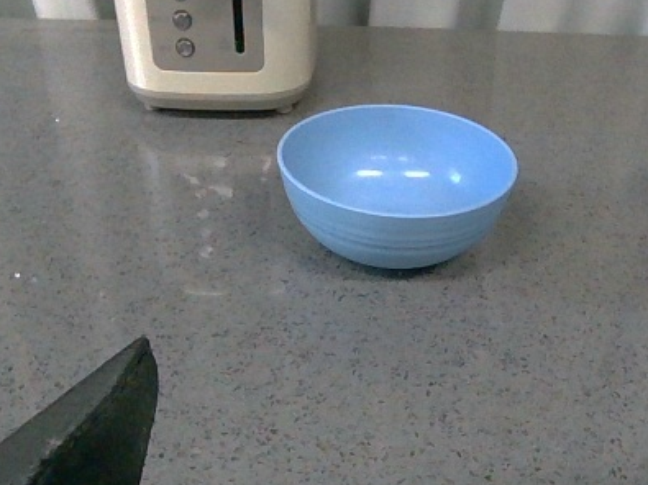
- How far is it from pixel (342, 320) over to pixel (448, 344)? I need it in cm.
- ~5.5 centimeters
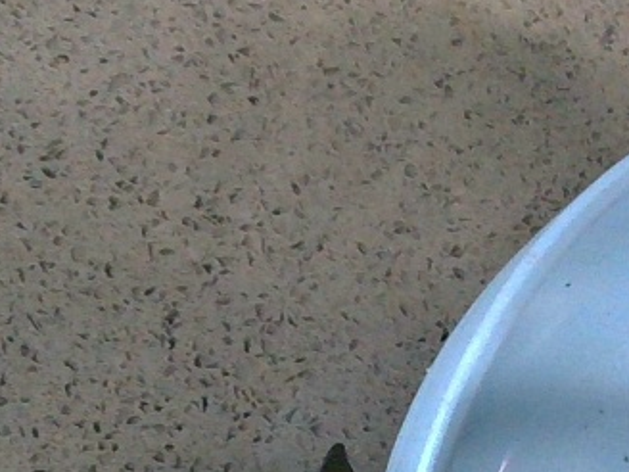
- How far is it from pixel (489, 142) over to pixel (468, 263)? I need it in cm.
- ~3.1 centimeters
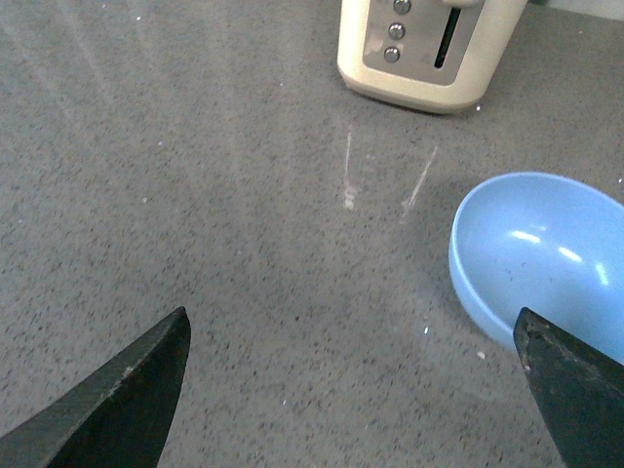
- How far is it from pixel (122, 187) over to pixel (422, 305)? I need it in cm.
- ~26.6 centimeters
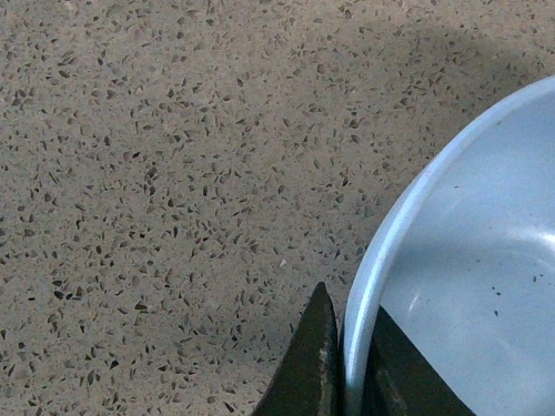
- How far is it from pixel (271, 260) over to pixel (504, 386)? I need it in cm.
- ~7.8 centimeters
